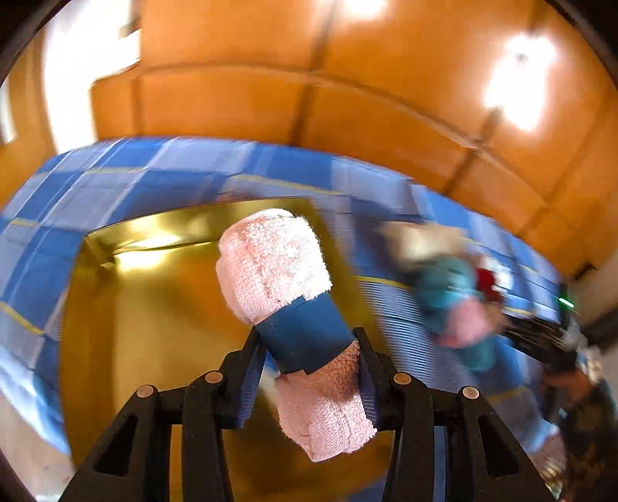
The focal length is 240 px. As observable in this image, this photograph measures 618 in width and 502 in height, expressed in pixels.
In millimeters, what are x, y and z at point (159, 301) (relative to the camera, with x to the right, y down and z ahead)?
(-150, 32, 207)

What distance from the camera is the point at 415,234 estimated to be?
27.6 centimetres

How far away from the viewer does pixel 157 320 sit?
195mm

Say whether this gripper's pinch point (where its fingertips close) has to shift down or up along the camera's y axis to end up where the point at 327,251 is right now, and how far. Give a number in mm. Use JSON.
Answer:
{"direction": "up", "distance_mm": 54}

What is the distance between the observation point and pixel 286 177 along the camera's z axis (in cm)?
36.9

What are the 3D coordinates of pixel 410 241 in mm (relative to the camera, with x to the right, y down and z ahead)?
(126, -34, 272)

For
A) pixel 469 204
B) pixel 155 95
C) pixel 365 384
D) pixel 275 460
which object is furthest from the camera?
pixel 469 204

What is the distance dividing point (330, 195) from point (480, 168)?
413mm

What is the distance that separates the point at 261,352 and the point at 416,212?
1.303 feet

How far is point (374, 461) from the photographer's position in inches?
6.25

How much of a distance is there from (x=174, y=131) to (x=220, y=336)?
0.472 m

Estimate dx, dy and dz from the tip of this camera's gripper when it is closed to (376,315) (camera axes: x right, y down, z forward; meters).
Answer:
(0.060, 0.005, 0.066)

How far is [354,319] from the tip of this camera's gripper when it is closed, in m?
0.104

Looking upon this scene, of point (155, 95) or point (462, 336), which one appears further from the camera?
point (155, 95)

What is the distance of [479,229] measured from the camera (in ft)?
1.514

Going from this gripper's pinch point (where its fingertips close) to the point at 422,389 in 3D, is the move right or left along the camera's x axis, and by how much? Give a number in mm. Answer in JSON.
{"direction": "right", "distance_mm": 38}

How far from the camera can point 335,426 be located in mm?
81

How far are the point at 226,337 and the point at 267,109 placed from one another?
41.3cm

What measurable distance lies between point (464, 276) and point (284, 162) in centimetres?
34.1

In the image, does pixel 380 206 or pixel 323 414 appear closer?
pixel 323 414

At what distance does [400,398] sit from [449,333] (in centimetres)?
22.4

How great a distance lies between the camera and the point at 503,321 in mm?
260

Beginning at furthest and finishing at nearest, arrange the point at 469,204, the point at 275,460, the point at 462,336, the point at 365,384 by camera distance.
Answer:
the point at 469,204, the point at 462,336, the point at 275,460, the point at 365,384

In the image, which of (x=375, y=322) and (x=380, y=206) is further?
(x=380, y=206)

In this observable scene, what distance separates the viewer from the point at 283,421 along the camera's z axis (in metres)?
0.087

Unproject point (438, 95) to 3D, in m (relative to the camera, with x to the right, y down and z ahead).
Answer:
(0.255, -0.339, 0.318)

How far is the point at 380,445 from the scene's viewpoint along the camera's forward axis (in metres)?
0.168
